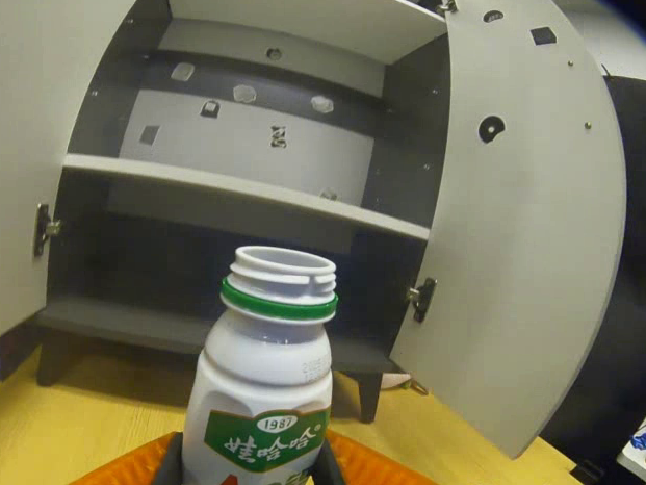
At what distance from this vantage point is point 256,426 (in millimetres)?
81

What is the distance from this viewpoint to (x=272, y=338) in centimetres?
8.8

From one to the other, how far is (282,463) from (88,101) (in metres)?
0.433

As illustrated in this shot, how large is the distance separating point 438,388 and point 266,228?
1.346 ft

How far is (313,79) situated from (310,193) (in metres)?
0.282

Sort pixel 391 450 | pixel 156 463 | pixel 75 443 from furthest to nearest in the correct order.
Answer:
1. pixel 391 450
2. pixel 75 443
3. pixel 156 463

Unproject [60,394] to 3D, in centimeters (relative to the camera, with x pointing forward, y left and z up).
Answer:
(26.9, 31.2, -20.7)

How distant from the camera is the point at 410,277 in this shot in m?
0.436

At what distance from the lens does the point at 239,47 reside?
0.569 m

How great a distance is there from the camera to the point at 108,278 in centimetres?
43.3

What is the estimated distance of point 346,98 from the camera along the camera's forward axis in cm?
65.9

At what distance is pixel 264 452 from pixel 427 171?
1.562 ft

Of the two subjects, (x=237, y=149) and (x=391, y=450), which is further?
(x=237, y=149)

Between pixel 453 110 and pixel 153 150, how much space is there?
1.699 feet

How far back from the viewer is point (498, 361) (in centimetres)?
26.4

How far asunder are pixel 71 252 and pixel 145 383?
0.230 meters

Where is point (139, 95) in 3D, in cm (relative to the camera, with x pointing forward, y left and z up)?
(52.0, 32.9, 34.3)

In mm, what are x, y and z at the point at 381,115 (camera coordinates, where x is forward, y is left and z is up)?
(676, -139, 315)

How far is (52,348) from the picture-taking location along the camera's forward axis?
0.293m

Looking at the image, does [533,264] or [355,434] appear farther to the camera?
[355,434]

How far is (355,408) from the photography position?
0.448m

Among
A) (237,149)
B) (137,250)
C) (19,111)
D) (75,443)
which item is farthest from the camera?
(237,149)
